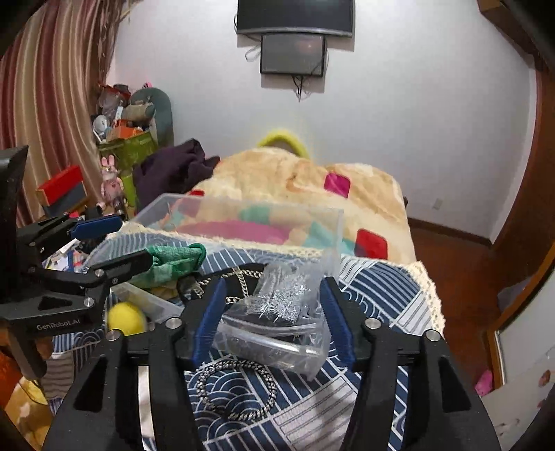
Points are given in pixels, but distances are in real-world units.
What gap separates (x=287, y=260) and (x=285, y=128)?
50.74 inches

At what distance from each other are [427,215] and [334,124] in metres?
1.029

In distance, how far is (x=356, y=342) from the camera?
64mm

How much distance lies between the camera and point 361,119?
1160 millimetres

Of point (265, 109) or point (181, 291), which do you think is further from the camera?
point (265, 109)

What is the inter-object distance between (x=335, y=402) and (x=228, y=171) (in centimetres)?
70.8

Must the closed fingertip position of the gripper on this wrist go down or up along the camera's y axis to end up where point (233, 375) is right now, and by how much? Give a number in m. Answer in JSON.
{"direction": "down", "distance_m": 0.095}

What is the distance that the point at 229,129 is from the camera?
4.663 feet

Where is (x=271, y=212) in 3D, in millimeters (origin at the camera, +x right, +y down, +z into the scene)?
(1, -22, 259)

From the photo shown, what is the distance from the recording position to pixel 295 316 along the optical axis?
141 mm

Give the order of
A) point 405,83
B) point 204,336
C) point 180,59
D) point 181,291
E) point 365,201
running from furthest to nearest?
point 180,59 → point 405,83 → point 365,201 → point 181,291 → point 204,336

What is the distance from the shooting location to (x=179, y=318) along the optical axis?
0.074m

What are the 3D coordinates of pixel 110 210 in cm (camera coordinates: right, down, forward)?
(-78.5, -10.0, 83.5)

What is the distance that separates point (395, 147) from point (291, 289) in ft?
4.764

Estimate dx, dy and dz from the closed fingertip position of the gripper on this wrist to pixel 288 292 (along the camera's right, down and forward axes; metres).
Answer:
(0.013, 0.011, 0.031)

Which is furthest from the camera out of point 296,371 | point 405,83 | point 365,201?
point 405,83

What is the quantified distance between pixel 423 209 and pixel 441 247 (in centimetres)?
34.3

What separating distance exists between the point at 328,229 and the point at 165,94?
1.707 meters

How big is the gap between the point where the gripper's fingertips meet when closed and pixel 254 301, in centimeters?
3.5

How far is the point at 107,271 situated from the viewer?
113mm

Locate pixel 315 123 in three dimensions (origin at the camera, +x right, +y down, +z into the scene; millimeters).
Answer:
(293, -698, 1261)

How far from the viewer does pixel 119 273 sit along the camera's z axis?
0.118m

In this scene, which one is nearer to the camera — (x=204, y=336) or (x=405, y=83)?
(x=204, y=336)

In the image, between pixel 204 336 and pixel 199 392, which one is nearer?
pixel 204 336

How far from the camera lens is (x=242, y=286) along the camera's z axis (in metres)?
0.198

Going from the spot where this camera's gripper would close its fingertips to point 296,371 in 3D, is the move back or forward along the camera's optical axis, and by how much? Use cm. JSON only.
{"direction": "forward", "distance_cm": 2.6}

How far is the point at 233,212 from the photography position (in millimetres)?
276
